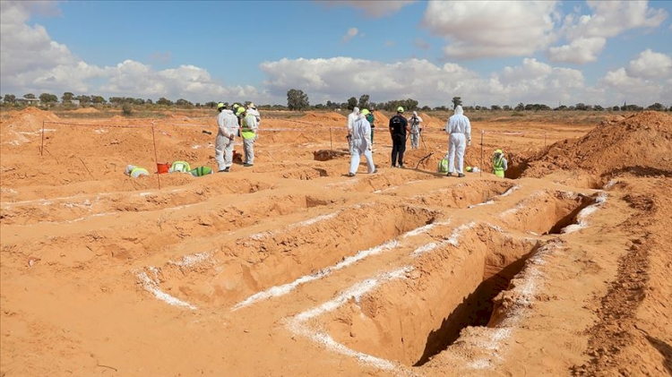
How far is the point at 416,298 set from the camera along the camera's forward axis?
5113 millimetres

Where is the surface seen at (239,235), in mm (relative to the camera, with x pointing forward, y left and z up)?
(6141, 1438, -709)

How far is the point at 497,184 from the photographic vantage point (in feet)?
34.1

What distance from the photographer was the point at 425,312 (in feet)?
16.9

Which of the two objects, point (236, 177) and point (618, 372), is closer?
point (618, 372)

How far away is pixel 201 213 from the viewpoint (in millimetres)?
7023

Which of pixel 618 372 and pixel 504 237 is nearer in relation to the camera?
pixel 618 372

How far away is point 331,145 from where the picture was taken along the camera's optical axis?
1972cm

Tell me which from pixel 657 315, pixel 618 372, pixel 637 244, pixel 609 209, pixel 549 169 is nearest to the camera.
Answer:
pixel 618 372

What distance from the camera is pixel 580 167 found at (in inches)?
512

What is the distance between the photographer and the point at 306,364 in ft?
11.3

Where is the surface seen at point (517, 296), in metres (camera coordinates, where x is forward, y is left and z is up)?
(4.63, -2.04, -1.22)

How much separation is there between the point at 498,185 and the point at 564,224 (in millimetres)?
1833

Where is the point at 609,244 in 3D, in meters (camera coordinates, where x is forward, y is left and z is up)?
(6.18, -4.11, -0.85)

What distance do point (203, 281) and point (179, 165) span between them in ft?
24.7

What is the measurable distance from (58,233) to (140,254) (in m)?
1.06

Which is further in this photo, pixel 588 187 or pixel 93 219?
pixel 588 187

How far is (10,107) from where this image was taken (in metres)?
41.5

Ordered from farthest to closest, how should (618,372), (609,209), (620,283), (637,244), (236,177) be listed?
(236,177)
(609,209)
(637,244)
(620,283)
(618,372)

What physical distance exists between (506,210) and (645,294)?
3628 mm

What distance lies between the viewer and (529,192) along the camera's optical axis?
9305 millimetres

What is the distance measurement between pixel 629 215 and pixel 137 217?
8.80 m

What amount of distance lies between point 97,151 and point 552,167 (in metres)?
17.5
